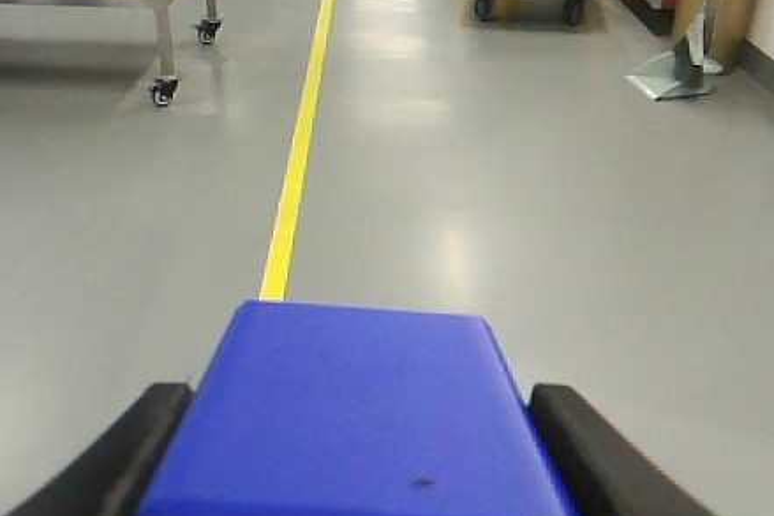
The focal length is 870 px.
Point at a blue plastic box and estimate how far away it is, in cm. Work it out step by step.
Position in the image: (358, 515)
Edge pixels: (147, 492), (565, 492)
Size in the image = 565 − 147 = 418 px
True size ≈ 4.5 cm
Depth = focal length × true size ÷ size in the image = 870 × 4.5 ÷ 418 = 9.4 cm
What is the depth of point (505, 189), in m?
2.487
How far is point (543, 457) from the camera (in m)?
0.102
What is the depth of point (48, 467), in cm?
149.6
